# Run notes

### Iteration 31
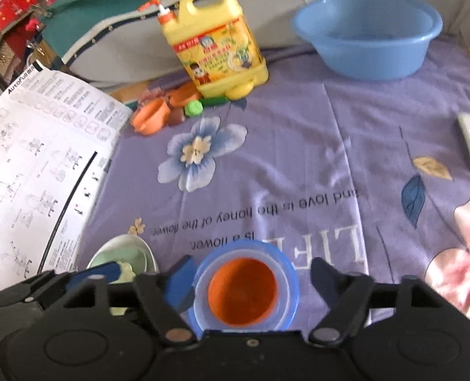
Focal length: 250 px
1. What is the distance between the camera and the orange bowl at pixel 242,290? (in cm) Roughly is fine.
I'd estimate 22 centimeters.

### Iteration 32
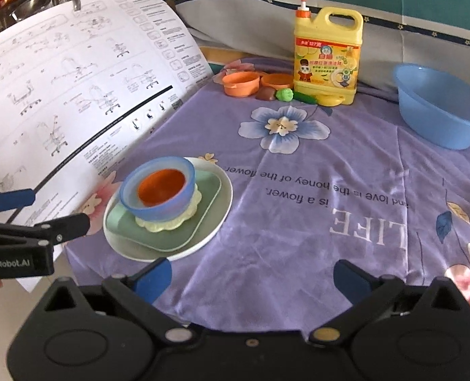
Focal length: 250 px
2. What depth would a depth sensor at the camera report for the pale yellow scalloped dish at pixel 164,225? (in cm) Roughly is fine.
Around 31 centimeters.
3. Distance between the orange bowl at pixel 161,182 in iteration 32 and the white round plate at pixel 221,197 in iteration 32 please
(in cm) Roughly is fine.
roughly 9 centimeters
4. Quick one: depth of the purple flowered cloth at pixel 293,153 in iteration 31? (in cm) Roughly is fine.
Around 33 centimeters.
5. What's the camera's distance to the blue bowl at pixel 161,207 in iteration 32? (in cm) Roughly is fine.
Depth: 28 centimeters.
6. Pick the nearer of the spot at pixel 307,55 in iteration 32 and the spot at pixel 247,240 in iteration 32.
The spot at pixel 247,240 in iteration 32 is the nearer one.
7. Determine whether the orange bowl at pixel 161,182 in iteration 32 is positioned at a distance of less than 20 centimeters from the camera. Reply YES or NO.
NO.
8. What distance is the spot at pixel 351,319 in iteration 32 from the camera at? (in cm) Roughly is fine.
6 centimeters.
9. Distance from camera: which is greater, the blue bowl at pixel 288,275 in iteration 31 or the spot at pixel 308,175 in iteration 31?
Probably the spot at pixel 308,175 in iteration 31.
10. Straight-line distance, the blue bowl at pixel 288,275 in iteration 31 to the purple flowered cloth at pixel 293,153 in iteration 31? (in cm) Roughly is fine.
Roughly 18 centimeters in a straight line.
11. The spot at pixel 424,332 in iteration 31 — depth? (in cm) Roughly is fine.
Its depth is about 4 centimeters.
